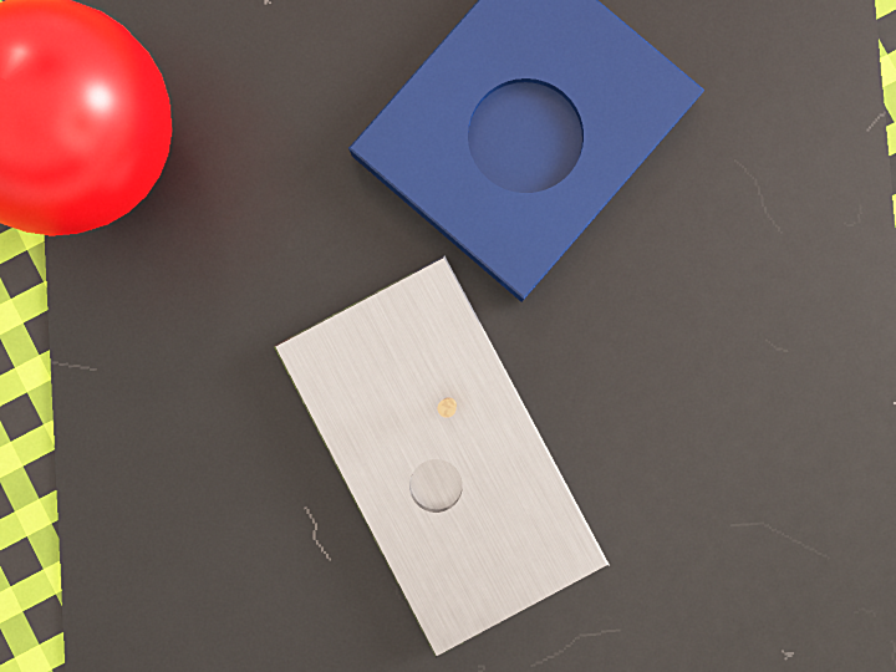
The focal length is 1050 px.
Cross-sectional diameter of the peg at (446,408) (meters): 0.004 m
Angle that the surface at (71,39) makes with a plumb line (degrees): 53°
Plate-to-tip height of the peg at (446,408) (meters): 0.044 m
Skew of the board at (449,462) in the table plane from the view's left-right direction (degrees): 62°
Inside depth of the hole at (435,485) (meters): 0.007 m
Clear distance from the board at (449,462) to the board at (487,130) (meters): 0.005 m
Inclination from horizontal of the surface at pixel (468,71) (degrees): 0°
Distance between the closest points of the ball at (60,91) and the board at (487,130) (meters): 0.045 m
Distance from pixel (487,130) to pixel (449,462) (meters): 0.087 m
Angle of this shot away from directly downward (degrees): 3°
